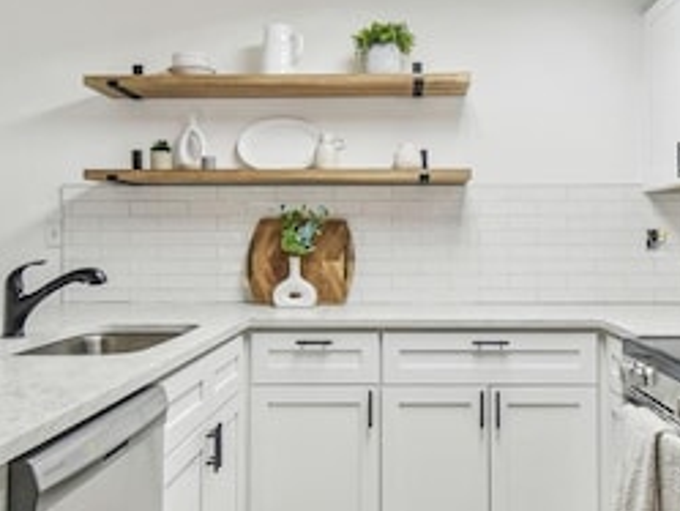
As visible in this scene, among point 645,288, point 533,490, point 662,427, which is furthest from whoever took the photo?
point 645,288

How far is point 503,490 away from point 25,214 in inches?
91.4

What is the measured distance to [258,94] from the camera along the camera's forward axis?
3562mm

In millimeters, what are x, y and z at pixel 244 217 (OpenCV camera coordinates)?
(-395, -168, 3680)

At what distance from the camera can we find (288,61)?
346 cm

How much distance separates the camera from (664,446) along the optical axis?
71.1 inches

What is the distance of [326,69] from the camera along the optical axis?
12.0 ft

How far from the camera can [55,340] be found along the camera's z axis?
2572 millimetres

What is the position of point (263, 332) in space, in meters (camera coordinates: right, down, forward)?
(-0.26, 0.27, 3.05)

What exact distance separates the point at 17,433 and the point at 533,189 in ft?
9.00

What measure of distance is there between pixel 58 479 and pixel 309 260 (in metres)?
2.32

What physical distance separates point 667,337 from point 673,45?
1.34 m

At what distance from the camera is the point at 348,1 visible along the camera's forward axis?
364cm

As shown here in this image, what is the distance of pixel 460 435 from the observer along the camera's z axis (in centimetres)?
296

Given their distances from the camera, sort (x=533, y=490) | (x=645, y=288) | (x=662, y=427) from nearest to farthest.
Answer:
1. (x=662, y=427)
2. (x=533, y=490)
3. (x=645, y=288)

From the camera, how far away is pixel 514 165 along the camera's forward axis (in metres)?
3.61

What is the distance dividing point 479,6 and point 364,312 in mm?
1442

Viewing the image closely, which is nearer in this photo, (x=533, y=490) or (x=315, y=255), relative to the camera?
(x=533, y=490)

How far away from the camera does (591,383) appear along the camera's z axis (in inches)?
115

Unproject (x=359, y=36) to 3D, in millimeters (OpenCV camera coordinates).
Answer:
(90, -900, 3468)

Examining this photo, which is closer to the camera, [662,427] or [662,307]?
[662,427]

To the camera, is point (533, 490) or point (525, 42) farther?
point (525, 42)

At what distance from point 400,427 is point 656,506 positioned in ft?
4.09
